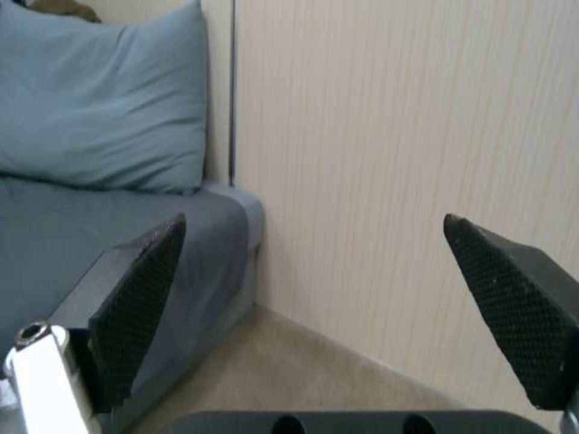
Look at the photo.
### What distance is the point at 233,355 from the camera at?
0.797 m

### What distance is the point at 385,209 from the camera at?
0.730 m

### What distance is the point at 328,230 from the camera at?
0.821 m

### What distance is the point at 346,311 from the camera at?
0.848 m

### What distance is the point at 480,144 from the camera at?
0.604 m

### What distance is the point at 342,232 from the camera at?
0.801 m

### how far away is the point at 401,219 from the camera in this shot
0.717 m

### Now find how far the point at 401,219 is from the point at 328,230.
0.198 m

